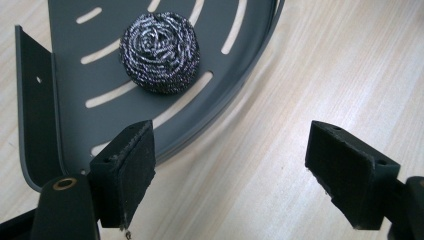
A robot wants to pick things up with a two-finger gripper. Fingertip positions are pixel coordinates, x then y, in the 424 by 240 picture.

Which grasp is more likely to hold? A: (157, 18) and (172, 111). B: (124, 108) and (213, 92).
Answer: A

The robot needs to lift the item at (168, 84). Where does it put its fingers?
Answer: [[117, 78], [209, 47]]

